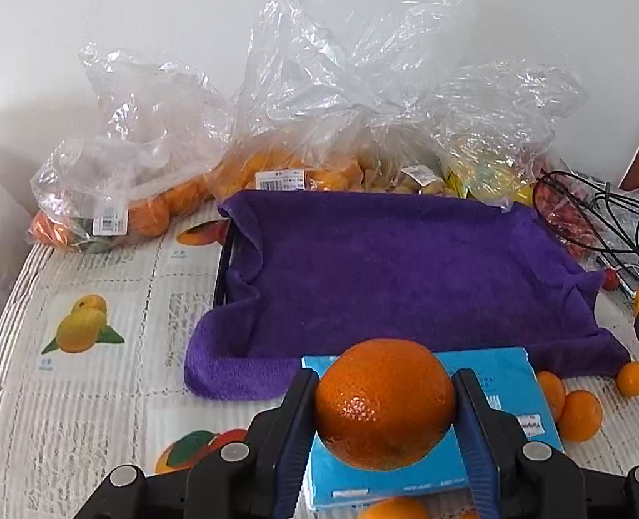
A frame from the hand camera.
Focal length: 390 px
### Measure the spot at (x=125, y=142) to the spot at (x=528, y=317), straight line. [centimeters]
approximately 39.4 centimeters

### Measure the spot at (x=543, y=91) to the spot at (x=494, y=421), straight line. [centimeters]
approximately 27.9 centimeters

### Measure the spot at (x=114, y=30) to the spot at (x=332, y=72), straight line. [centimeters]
approximately 32.1 centimeters

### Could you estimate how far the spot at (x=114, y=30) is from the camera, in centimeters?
approximately 34.8 centimeters

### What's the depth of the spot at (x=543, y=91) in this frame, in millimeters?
approximately 247 millimeters

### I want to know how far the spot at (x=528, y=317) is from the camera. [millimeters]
approximately 324 millimeters

